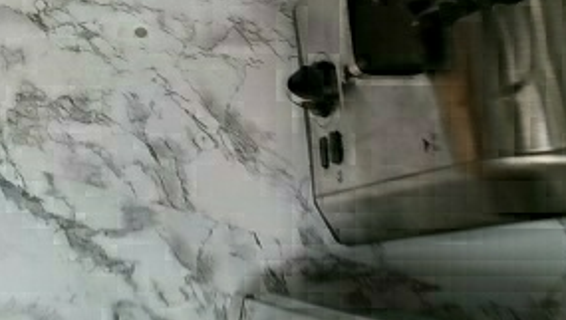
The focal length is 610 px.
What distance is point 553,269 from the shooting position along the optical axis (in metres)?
0.397

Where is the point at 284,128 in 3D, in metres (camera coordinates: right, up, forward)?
(0.001, 0.018, 0.355)

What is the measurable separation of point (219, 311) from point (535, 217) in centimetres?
18.2

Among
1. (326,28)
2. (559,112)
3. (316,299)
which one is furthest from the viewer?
(316,299)

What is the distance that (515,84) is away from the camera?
0.636ft

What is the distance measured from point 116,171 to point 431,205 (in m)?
0.171

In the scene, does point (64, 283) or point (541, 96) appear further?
point (64, 283)

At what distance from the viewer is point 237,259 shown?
337mm

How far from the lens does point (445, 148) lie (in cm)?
21.2

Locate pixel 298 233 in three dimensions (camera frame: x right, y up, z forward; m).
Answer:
(0.009, -0.041, 0.349)

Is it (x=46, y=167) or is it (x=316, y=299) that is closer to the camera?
(x=46, y=167)

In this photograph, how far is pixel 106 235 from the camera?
1.048ft

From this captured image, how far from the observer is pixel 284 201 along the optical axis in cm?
34.9

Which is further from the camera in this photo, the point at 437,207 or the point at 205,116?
the point at 205,116

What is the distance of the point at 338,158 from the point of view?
293mm

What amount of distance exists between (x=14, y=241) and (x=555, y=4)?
261 mm

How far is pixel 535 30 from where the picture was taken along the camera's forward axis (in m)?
0.193

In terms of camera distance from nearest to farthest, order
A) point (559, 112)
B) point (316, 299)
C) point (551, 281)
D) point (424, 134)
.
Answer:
point (559, 112) → point (424, 134) → point (316, 299) → point (551, 281)

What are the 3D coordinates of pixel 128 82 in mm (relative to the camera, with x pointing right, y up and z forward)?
(-83, 42, 333)

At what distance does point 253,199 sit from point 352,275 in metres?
0.073

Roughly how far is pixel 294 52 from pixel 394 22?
161 millimetres

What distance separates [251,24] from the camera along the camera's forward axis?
0.357 m

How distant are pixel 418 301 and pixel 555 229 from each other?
0.114 meters
